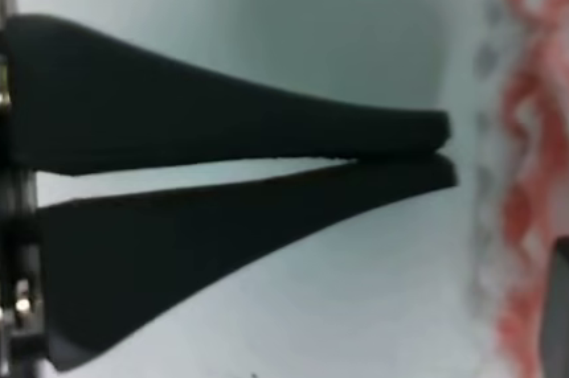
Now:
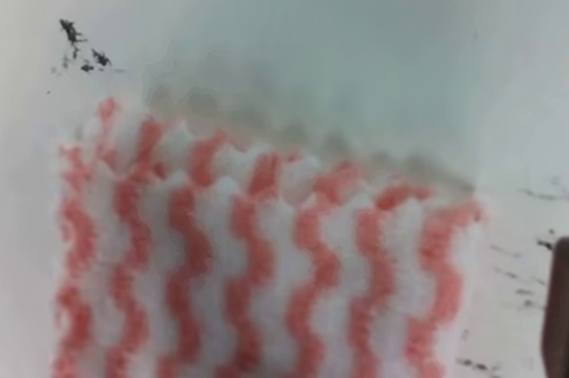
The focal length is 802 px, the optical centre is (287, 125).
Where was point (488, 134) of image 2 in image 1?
out of view
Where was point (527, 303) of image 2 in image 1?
out of view
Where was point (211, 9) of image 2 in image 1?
out of view
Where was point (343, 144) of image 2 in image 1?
out of view
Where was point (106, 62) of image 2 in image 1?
out of view
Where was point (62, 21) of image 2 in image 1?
out of view
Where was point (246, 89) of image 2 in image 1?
out of view
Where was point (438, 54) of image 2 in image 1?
out of view
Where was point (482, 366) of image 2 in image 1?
out of view
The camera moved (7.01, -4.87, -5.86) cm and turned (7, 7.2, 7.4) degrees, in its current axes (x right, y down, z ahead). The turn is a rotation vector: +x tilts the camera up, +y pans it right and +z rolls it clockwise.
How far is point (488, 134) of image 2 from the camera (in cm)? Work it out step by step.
Match in image 1: out of view, so can't triangulate
Depth by eye ≈ 18.0 cm
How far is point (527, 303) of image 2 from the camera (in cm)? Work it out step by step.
Match in image 1: out of view, so can't triangulate
Depth by eye ≈ 18.4 cm
